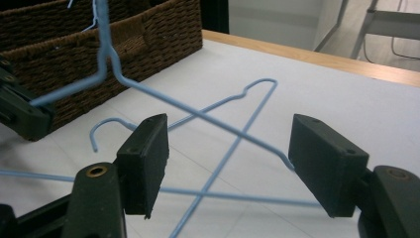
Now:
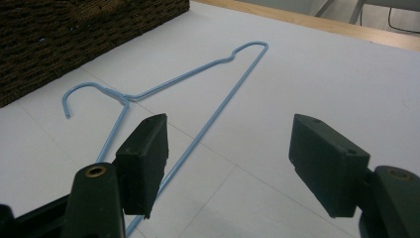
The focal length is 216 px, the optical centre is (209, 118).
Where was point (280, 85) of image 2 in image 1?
[290, 121]
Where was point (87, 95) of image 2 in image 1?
[112, 130]
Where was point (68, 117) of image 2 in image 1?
[96, 151]
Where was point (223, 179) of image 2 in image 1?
[240, 213]
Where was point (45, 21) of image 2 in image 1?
[79, 65]
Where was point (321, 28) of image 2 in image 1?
[325, 63]
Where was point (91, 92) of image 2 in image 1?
[116, 127]
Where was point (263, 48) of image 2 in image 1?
[273, 84]
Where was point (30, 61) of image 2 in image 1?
[64, 100]
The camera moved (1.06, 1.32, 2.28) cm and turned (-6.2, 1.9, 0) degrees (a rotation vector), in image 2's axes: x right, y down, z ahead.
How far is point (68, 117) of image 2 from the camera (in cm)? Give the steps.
Match in image 1: (96, 151)
Lens distortion: small
With the camera's turn undone = (96, 151) rotated by (6.2, -1.9, 0) degrees = (88, 128)
Shift in x = 88 - 68 = 20 px
Pixels from centre = 88 - 209 = -121 px
Depth = (focal length * move right - pixels from centre * move ahead) / shift = (216 * 1.06 - (-121) * 2.28) / 20 = (228.96 - (-275.88)) / 20 = 504.84 / 20 = 25.2 cm
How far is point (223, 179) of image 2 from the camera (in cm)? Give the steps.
Match in image 1: (240, 213)
Lens distortion: small
With the camera's turn undone = (240, 213) rotated by (6.2, -1.9, 0) degrees = (232, 186)
Shift in x = 232 - 223 = 9 px, too small to triangulate
Depth: about 18.9 cm
